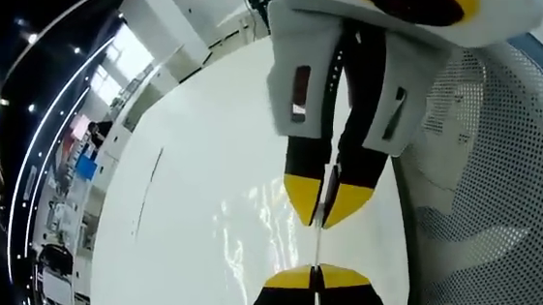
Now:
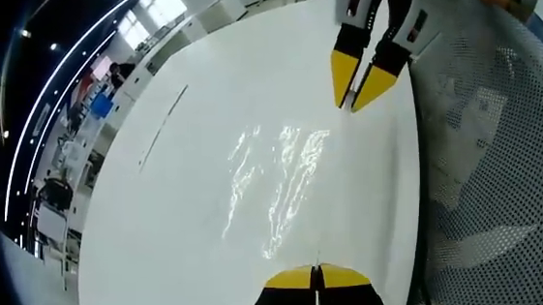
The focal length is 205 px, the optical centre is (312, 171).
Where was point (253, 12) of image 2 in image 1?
[217, 53]
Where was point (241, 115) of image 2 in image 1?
[222, 177]
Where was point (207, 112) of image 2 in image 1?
[189, 176]
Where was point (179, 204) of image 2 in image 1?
[181, 275]
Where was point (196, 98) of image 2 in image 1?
[175, 160]
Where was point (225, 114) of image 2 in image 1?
[206, 177]
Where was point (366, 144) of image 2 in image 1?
hidden
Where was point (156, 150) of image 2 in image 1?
[147, 218]
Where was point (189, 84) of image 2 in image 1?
[166, 144]
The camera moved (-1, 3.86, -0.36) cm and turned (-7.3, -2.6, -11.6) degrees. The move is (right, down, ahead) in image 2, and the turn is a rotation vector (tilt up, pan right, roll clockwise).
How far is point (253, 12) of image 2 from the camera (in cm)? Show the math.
Same point in image 1: (217, 53)
Lens distortion: too large to triangulate
Estimated depth ~ 292.6 cm
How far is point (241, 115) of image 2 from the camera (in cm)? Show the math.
Same point in image 1: (222, 177)
Lens distortion: too large to triangulate
Estimated depth ~ 34.9 cm
